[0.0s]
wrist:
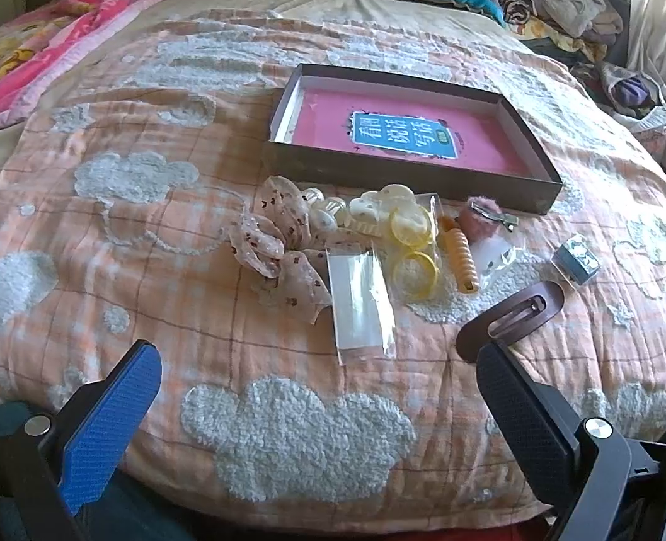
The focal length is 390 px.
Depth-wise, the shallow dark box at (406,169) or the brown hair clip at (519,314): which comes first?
From the camera's viewpoint, the closer of the shallow dark box at (406,169) and the brown hair clip at (519,314) is the brown hair clip.

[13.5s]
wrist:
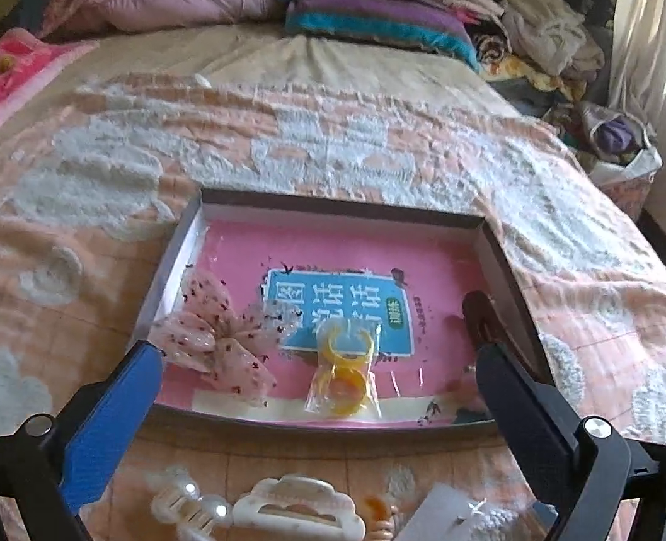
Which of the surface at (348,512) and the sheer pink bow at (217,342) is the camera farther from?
Between the surface at (348,512) and the sheer pink bow at (217,342), the object deeper in the scene is the sheer pink bow at (217,342).

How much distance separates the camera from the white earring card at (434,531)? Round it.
Seen from the camera, the white earring card at (434,531) lies at a depth of 21 centimetres.

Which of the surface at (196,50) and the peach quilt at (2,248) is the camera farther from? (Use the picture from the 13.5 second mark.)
Between the surface at (196,50) and the peach quilt at (2,248), the object deeper in the scene is the surface at (196,50).

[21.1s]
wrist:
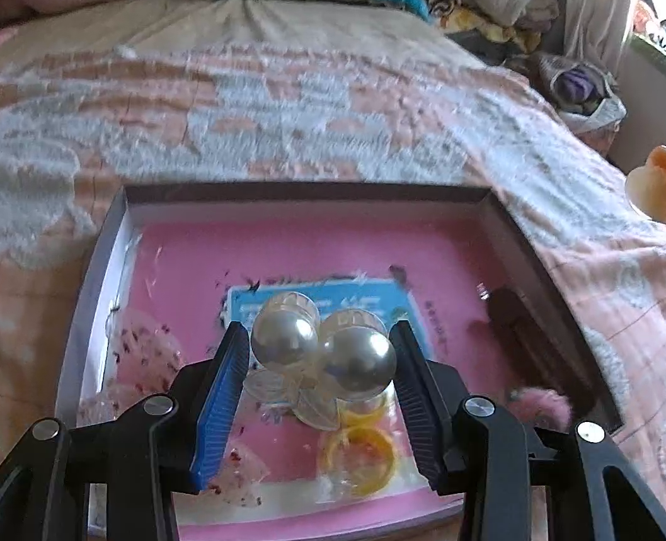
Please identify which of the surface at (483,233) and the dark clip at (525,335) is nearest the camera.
Of the surface at (483,233) and the dark clip at (525,335), nearest the camera position is the dark clip at (525,335).

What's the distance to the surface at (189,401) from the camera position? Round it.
Looking through the camera, the surface at (189,401) is about 8 centimetres away.

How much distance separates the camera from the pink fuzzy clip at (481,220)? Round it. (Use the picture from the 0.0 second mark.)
From where the picture was taken, the pink fuzzy clip at (481,220) is about 31 centimetres away.

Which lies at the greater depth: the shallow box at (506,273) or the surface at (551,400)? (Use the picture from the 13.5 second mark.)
Depth comparison of the shallow box at (506,273) and the surface at (551,400): the farther is the shallow box at (506,273).

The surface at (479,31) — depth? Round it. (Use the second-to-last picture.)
The surface at (479,31) appears at a camera distance of 129 centimetres.

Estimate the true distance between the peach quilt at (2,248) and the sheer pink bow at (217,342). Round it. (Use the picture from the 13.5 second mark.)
The Euclidean distance from the peach quilt at (2,248) to the sheer pink bow at (217,342) measures 27 centimetres.

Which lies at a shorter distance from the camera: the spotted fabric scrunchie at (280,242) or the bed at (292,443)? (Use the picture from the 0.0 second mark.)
Comparing the spotted fabric scrunchie at (280,242) with the bed at (292,443), the nearer to the camera is the bed.

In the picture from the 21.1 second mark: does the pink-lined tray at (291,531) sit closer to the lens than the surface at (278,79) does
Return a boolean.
True

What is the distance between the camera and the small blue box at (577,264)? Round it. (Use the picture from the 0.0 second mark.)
Judging by eye, the small blue box at (577,264) is 31 centimetres from the camera.

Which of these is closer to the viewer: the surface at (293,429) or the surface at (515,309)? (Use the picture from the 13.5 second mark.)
Weighing the surface at (293,429) against the surface at (515,309) for camera distance, the nearer is the surface at (293,429).

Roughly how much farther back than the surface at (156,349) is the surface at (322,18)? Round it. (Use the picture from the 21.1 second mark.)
Along the optical axis, the surface at (322,18) is offset behind the surface at (156,349) by 56 centimetres.

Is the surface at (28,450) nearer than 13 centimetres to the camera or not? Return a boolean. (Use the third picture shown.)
True

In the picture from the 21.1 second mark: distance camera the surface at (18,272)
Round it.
The z-distance from the camera to the surface at (18,272) is 21 centimetres.

